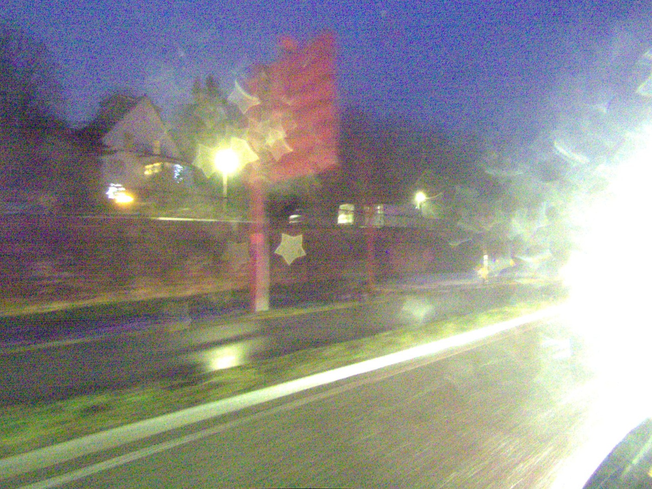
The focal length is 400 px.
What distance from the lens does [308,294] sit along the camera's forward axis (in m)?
13.9

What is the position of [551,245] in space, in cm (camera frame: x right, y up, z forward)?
(2331, -8, 4306)

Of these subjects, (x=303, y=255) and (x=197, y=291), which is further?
(x=303, y=255)

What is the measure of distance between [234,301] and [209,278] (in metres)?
3.79

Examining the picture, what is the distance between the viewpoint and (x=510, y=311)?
8.60m

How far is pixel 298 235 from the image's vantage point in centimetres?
2012

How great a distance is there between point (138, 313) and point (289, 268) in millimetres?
9947

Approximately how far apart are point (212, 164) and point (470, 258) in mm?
26407

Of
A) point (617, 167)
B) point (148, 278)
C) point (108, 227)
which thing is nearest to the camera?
point (108, 227)

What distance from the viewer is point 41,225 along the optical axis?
34.4 feet

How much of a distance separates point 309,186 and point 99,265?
110 feet

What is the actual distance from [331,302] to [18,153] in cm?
2543

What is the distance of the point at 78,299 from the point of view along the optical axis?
1106 cm

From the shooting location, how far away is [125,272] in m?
12.4

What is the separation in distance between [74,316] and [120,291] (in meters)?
2.65

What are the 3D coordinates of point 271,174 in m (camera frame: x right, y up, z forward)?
(-1.19, 1.47, 8.78)

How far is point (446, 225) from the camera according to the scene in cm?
4067

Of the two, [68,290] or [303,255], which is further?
[303,255]

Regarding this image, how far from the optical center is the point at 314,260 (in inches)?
830

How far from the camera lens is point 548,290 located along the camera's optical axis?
43.3 ft

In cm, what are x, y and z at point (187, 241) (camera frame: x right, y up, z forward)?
(-505, 12, 1447)

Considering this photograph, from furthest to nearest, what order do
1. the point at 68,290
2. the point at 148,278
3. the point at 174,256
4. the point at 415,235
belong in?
1. the point at 415,235
2. the point at 174,256
3. the point at 148,278
4. the point at 68,290

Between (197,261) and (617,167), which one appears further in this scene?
(617,167)
